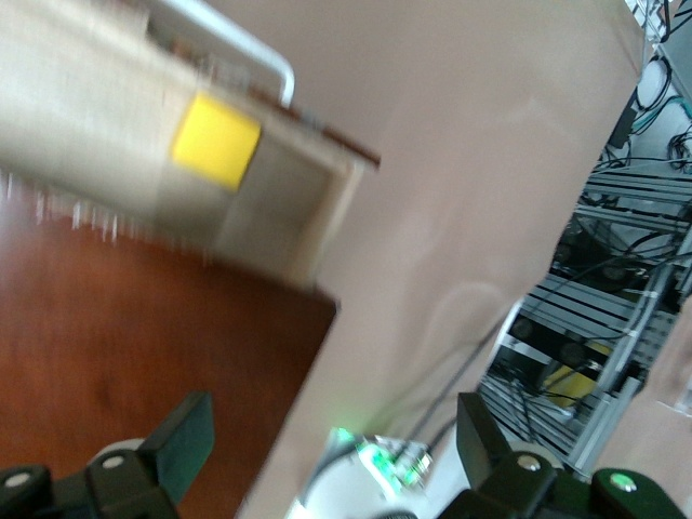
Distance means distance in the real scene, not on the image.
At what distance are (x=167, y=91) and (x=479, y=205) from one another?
488mm

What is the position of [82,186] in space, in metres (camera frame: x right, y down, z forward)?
(-0.191, -0.056, 0.298)

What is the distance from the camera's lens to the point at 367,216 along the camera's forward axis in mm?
569

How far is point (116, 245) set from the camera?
0.25 meters

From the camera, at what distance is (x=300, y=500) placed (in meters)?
0.65

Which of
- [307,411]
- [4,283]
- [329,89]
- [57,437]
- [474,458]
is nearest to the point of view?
[474,458]

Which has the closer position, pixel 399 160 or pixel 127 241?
pixel 127 241

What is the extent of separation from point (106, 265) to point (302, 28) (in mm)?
354

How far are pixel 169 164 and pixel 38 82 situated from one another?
92mm

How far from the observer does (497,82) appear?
61.0 centimetres

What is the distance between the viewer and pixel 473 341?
736 mm

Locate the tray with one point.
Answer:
[287, 189]

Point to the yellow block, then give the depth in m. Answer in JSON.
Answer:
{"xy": [216, 142], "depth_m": 0.303}

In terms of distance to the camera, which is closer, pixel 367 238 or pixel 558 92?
pixel 367 238

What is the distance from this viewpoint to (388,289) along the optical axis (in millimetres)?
618

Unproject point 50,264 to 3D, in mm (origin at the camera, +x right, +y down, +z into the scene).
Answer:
(-170, 0, 236)

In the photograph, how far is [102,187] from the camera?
11.98 inches

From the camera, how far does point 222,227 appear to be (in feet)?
1.27

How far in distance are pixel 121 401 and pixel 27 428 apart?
5.1cm
